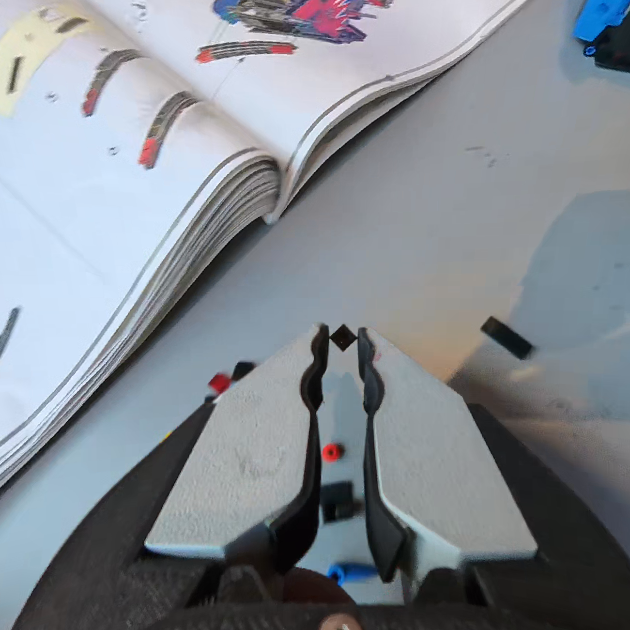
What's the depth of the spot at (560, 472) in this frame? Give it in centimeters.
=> 15.5 cm.
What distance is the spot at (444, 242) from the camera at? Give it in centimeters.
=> 20.4 cm.
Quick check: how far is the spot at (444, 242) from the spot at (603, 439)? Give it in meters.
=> 0.120 m.
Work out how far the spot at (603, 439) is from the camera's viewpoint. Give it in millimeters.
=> 158 mm.
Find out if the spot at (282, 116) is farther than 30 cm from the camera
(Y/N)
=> N.
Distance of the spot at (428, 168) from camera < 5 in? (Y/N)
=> N.
